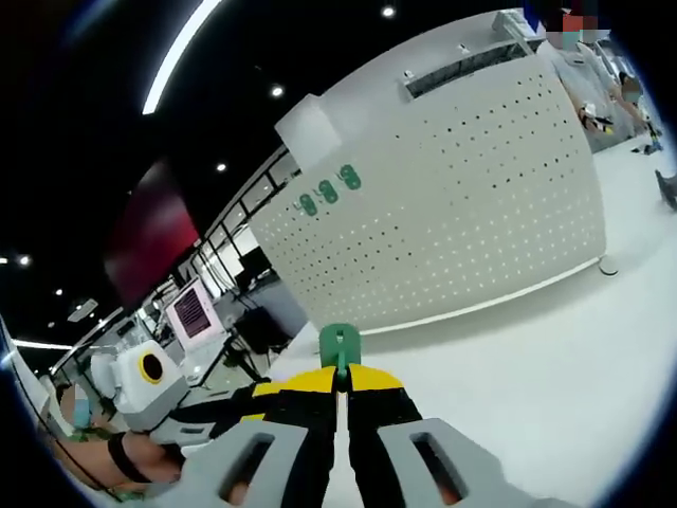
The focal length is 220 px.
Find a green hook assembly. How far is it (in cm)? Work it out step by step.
Position in the image: (340, 346)
Endpoints: (319, 355), (361, 355)
Span in the image = 361 − 319 = 42 px
Actual span ≈ 2.5 cm
Distance from the camera = focal length × actual span / span in the image = 220 × 2.5 / 42 = 13.1 cm
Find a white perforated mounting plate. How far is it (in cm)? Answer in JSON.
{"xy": [465, 200], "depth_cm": 29.5}
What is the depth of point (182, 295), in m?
0.72
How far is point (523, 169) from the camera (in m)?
0.23
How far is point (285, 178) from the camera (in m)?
3.75
